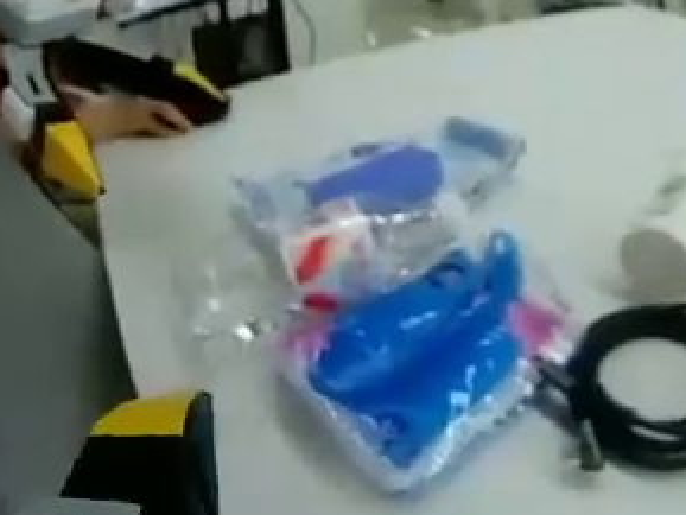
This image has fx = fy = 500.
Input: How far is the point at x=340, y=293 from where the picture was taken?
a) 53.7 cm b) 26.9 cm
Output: b
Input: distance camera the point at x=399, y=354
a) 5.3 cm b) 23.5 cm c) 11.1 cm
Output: b
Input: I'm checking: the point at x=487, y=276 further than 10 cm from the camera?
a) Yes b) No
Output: a
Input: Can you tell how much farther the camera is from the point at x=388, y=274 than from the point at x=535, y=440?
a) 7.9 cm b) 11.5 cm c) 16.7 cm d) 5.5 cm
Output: a
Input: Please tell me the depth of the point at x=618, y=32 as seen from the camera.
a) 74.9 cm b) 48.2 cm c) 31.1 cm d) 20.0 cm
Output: a
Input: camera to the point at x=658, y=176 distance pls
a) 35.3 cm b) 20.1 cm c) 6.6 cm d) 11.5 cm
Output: a
